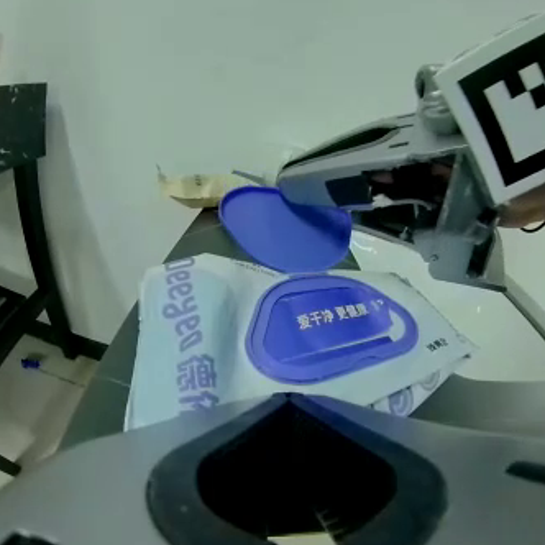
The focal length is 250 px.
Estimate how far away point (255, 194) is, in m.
0.188
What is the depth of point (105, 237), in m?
0.500
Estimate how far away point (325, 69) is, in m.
0.334
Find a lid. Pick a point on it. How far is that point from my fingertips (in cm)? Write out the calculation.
Where the fingertips would meet: at (298, 390), depth ~ 11.0 cm
Lid: at (284, 237), depth ~ 18.0 cm
Forward = object depth - fingertip depth = 18.0 - 11.0 = 7.0 cm
Right of the fingertips ~ -0.6 cm
Down from the fingertips ~ -8.2 cm
Straight-line distance = sqrt(forward**2 + right**2 + down**2) = sqrt(7.0**2 + (-0.6)**2 + (-8.2)**2) = 10.8 cm
